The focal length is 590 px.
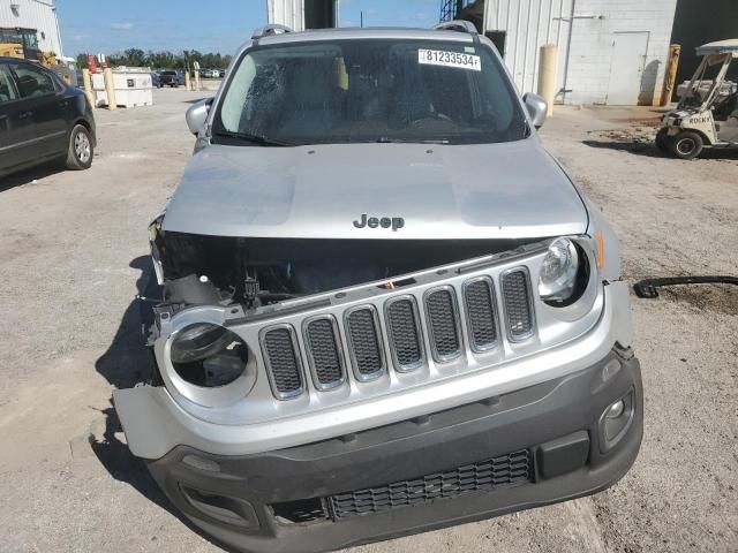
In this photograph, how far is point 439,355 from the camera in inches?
81.1

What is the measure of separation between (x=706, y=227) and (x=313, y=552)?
6251 millimetres

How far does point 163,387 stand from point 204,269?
1.99 feet

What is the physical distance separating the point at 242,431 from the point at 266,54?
2.67 meters

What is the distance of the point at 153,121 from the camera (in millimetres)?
17641

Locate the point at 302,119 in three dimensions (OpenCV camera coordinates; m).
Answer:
(-0.37, -0.89, 3.36)

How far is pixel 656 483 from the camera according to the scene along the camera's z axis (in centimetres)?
269

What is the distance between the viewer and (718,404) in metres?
3.27

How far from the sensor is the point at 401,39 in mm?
3705

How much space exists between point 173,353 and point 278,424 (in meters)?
0.45

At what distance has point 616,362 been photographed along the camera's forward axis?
2.16 meters

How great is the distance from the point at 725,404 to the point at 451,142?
2.08 m

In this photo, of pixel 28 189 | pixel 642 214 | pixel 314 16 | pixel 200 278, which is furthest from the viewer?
pixel 314 16

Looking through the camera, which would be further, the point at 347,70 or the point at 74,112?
the point at 74,112

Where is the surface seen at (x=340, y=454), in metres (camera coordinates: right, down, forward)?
(-0.09, 0.59, 1.96)

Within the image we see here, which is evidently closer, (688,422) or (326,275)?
(326,275)

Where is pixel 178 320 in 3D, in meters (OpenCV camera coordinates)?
(-0.64, 0.15, 2.00)

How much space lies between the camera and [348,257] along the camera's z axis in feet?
7.86

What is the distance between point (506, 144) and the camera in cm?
313

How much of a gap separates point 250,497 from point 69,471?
137 cm

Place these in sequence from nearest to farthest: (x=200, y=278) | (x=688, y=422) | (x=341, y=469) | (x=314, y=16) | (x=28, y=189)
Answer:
(x=341, y=469) < (x=200, y=278) < (x=688, y=422) < (x=28, y=189) < (x=314, y=16)

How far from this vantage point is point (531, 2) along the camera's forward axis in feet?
66.5

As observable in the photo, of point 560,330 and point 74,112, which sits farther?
point 74,112
